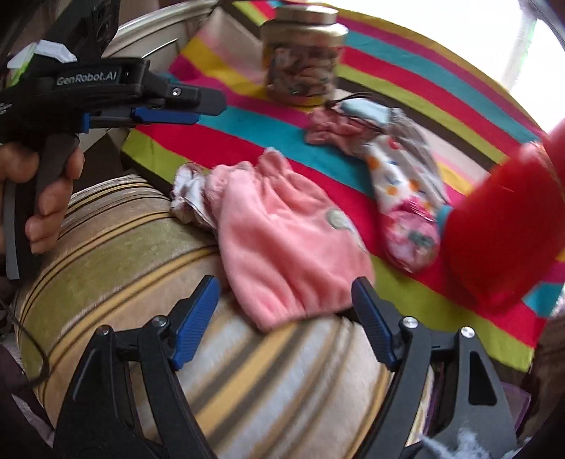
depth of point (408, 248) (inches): 7.6
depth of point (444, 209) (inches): 8.9
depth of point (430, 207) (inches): 8.4
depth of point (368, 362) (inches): 4.8
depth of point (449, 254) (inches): 8.0
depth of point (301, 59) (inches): 10.1
